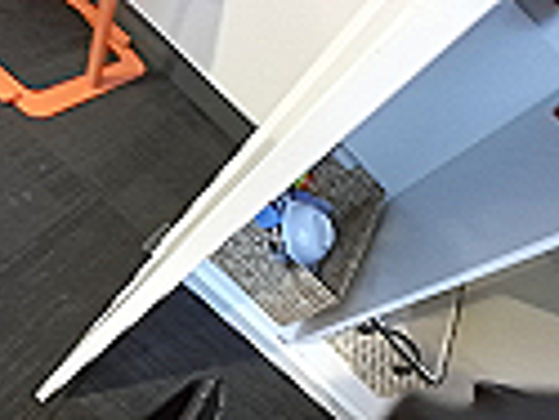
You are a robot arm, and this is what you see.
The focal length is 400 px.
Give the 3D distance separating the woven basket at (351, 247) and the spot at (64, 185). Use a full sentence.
The vector from the woven basket at (351, 247) to the spot at (64, 185) has a length of 68.1 cm.
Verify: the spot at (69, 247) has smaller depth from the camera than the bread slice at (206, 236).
I can't spot any bread slice.
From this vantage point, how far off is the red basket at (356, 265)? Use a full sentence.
I can't answer that: there isn't a red basket in the photo.
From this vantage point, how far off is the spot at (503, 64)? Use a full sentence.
The range from the camera to the spot at (503, 64) is 83.2 cm.
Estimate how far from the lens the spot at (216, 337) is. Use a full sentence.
The photo places the spot at (216, 337) at a depth of 94.1 cm.
